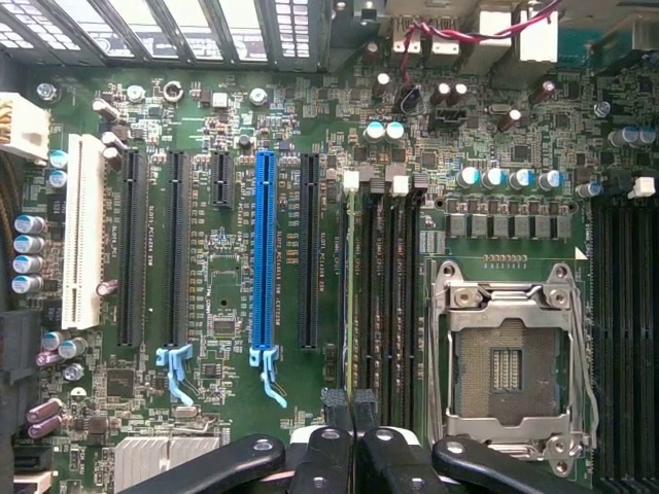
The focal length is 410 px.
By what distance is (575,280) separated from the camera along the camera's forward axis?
201 mm

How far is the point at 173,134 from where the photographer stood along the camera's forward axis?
196mm

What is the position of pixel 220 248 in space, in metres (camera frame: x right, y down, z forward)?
(-0.052, -0.002, 0.194)

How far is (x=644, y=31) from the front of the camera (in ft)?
0.596

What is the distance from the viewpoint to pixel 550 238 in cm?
19.8

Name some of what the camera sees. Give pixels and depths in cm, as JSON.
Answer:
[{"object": "ram", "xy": [350, 298], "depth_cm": 18.7}, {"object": "CPU socket", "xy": [510, 351], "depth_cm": 19.6}]

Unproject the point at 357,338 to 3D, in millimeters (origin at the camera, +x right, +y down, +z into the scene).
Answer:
(14, 41, 193)

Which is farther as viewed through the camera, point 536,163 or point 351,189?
point 536,163

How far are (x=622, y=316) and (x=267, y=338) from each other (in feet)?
0.571

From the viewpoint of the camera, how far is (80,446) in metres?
0.188

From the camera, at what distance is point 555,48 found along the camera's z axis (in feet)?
0.570

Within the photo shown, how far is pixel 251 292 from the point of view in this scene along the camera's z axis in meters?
0.194

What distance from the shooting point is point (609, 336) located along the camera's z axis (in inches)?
7.79

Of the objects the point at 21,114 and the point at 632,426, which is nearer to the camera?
the point at 21,114

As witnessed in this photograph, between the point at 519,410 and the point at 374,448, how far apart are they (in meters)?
0.132

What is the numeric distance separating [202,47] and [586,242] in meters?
0.206

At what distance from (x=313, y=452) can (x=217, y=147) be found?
15.1 centimetres
